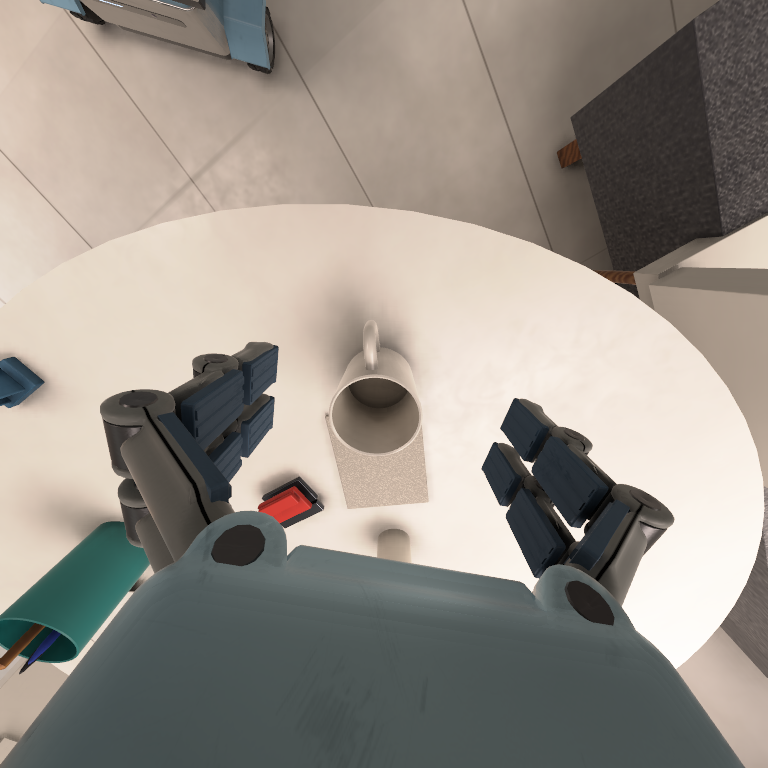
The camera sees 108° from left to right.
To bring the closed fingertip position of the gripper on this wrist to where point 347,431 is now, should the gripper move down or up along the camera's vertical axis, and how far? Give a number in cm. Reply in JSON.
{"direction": "down", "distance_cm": 3.2}

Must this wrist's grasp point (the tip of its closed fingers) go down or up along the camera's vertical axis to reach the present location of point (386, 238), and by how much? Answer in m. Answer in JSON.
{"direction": "up", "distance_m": 0.158}

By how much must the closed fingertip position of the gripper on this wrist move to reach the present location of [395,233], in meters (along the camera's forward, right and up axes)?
(0.124, 0.008, 0.162)

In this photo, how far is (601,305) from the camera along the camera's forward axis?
0.296 meters

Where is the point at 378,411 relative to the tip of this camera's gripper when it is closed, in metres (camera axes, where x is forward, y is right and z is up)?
(0.188, -0.009, -0.018)

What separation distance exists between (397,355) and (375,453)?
10.8cm

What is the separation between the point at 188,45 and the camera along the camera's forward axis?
70.8cm

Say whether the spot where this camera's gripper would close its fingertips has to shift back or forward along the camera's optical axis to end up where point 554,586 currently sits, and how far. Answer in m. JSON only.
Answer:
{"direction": "back", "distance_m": 0.096}

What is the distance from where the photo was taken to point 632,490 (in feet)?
0.283

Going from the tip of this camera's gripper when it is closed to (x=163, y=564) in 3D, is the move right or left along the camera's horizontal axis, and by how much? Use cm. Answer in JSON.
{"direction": "left", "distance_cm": 5.9}

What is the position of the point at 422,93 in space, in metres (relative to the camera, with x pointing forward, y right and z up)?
(0.799, 0.111, 0.834)

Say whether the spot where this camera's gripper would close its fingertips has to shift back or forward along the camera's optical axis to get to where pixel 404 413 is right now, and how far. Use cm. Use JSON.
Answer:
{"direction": "forward", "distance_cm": 15.7}

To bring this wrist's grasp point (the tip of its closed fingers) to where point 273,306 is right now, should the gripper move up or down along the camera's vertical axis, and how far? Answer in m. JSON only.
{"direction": "up", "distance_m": 0.099}

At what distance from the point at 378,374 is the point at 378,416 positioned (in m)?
0.104

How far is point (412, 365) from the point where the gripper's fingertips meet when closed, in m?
0.184

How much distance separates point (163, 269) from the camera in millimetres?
289

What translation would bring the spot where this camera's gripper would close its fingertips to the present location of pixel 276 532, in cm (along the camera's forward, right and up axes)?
(-9.9, -2.2, -1.1)

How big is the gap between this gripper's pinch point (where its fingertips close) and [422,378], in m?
0.191

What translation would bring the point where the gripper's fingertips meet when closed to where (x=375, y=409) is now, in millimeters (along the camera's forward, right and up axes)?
(192, -13, -16)

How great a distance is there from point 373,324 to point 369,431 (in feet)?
0.372
